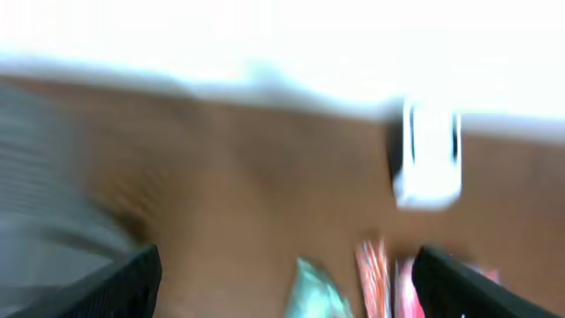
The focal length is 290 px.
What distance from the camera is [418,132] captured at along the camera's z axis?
0.41 m

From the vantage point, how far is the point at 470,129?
0.54 m

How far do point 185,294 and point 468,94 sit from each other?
20.35 inches

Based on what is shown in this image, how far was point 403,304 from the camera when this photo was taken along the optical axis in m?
0.35

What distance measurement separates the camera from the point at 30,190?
411 mm

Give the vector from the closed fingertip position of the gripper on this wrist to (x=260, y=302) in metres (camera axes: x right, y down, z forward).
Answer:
(-0.030, 0.157, 0.285)

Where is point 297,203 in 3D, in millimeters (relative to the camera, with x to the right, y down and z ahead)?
(21, 68, 443)

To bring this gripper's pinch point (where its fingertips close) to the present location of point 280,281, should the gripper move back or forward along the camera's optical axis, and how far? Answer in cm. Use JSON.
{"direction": "forward", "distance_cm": 29.8}

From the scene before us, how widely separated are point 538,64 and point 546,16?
86mm

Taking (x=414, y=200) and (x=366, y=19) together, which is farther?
(x=414, y=200)

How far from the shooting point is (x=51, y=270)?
36.8cm

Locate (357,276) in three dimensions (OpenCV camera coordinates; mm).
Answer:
(105, 166, 406)

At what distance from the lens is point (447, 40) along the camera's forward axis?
0.36 m

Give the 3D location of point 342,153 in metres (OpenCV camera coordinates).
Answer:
(0.098, -0.011, 0.488)

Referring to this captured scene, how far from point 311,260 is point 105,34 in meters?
0.43

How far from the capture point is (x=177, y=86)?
489 millimetres

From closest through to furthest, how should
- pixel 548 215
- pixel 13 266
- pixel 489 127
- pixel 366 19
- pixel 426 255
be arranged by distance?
1. pixel 426 255
2. pixel 366 19
3. pixel 13 266
4. pixel 548 215
5. pixel 489 127

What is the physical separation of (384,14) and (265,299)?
15.32 inches

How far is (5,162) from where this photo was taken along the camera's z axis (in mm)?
425

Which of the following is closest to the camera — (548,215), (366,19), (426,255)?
(426,255)

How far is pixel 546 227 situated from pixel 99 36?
0.75 meters

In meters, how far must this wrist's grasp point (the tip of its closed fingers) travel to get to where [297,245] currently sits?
0.33

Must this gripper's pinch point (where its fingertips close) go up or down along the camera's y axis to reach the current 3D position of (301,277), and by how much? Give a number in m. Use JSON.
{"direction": "down", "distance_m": 0.126}

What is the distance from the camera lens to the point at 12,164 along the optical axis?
42.4 cm

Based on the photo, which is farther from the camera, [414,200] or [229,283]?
[414,200]

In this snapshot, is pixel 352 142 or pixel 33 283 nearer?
pixel 33 283

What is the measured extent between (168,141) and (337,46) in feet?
0.98
